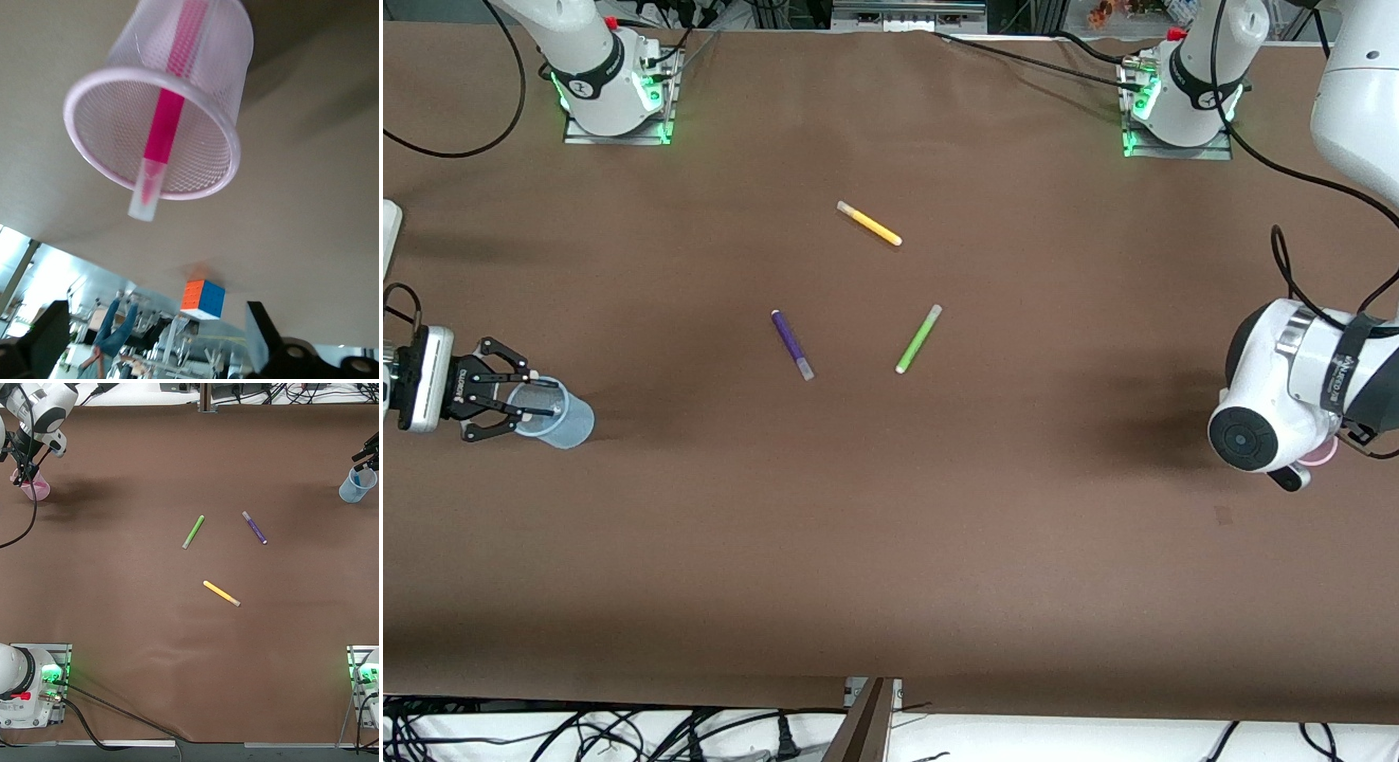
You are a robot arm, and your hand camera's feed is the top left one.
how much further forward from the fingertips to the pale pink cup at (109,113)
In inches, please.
I'd say 1.0 in.
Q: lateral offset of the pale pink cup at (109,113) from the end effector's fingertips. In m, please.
0.031 m left.
